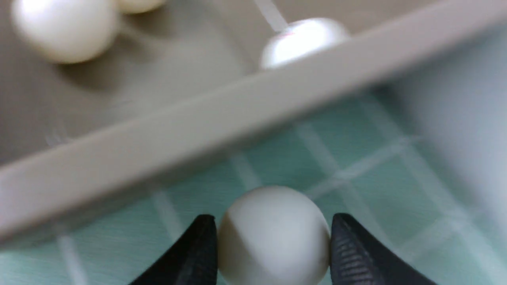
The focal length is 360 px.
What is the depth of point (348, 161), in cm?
16.9
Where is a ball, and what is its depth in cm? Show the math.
Position in the image: (273, 228)
Edges: (218, 235), (329, 235)
Apparent span = 329 - 218 = 111 px
True span ~ 3.4 cm
Depth = focal length * true span / apparent span = 360 * 3.4 / 111 = 11.0 cm
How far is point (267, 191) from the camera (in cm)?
11.5
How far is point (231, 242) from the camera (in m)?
0.11
